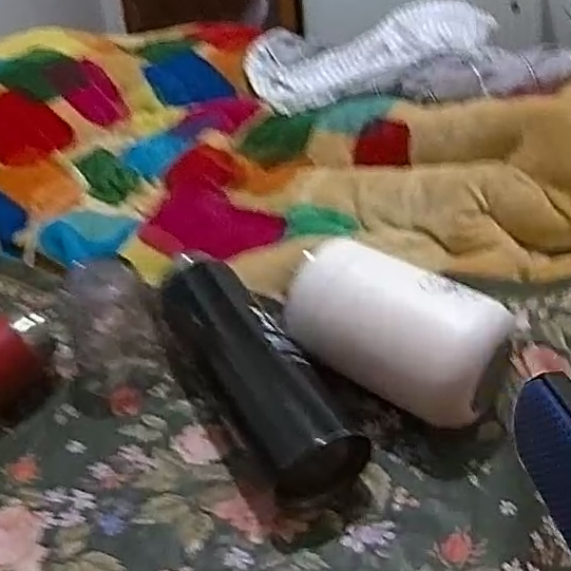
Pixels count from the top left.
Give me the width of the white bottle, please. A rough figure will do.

approx. 78 millimetres

